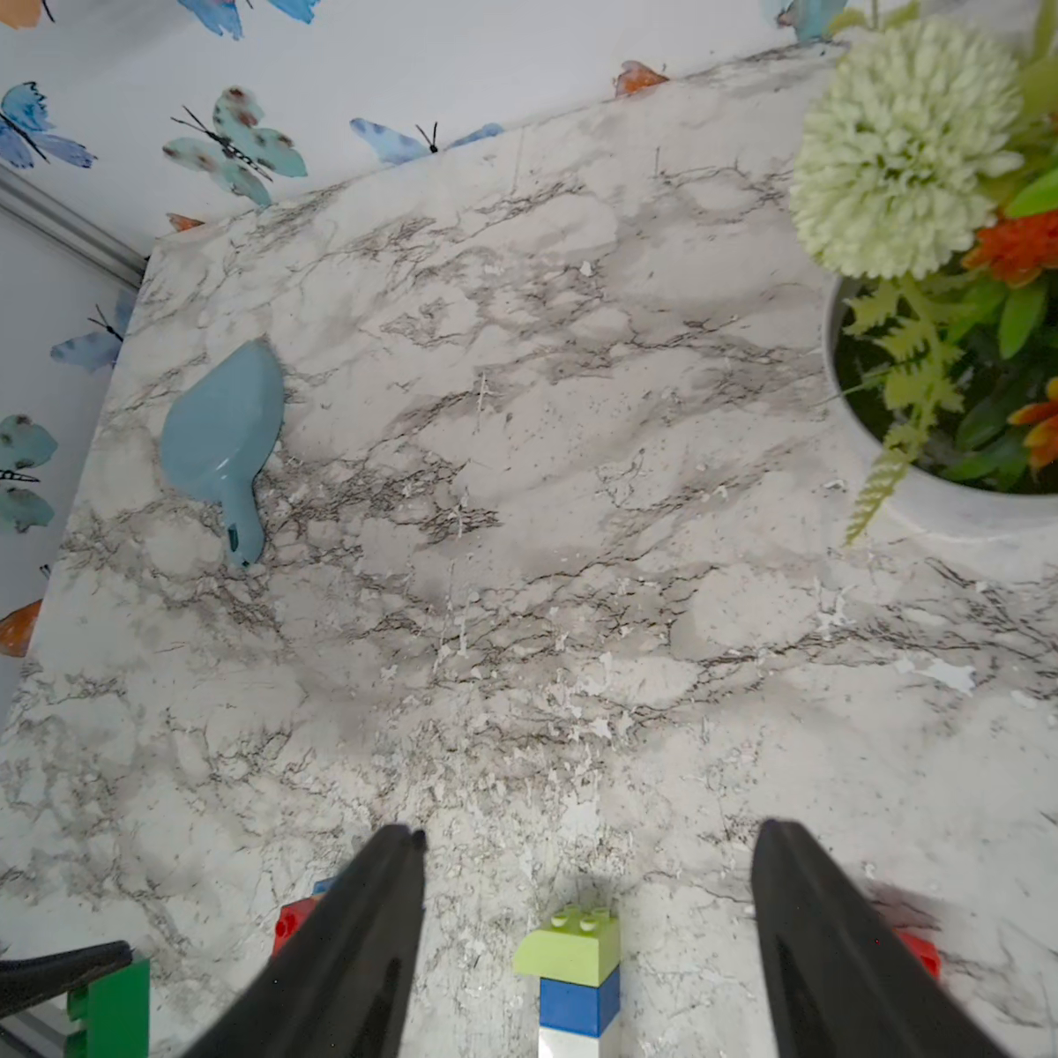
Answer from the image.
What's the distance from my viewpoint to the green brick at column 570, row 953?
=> It's about 28.9cm away.
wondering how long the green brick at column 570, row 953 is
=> 4.6cm.
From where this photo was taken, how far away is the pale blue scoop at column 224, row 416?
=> I'd say 53.4cm.
